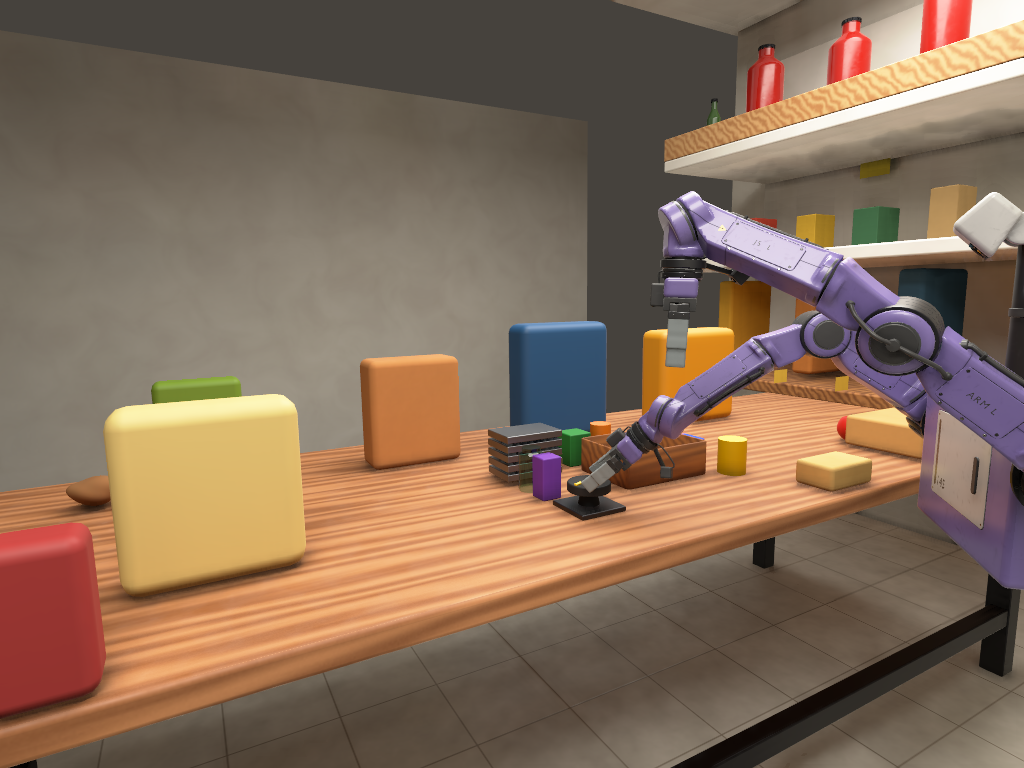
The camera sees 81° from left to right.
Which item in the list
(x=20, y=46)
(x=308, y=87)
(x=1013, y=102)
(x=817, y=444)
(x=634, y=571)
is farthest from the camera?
(x=308, y=87)

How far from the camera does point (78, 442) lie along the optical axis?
422.7cm

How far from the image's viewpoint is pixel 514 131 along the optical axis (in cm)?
555.8

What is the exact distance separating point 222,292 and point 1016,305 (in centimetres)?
473.0

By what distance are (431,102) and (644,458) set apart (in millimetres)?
4639

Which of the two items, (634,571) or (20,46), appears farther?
(20,46)

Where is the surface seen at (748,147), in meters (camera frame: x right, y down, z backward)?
(1.154, -1.154, -2.926)

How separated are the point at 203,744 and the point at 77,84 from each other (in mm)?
4275

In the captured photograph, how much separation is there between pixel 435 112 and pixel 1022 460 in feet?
17.17

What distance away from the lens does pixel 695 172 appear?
11.294 feet

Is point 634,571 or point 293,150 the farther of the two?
point 293,150

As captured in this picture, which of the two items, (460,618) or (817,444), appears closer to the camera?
(460,618)

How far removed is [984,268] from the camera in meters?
2.84

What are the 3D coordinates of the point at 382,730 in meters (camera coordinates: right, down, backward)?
(-0.389, 1.042, -1.802)

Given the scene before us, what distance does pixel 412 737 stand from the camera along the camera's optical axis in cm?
177.1

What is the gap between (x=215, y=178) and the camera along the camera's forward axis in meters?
4.44

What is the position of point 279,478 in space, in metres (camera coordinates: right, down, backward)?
(-0.390, 0.159, -1.007)

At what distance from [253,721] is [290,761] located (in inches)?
9.43

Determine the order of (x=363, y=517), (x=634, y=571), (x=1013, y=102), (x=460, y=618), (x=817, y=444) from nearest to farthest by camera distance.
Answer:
(x=460, y=618)
(x=634, y=571)
(x=363, y=517)
(x=817, y=444)
(x=1013, y=102)

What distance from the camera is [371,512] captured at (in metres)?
1.31

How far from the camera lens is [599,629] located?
233.2 cm

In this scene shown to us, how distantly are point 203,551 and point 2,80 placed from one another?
14.843 ft

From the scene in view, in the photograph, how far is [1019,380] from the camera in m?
0.72
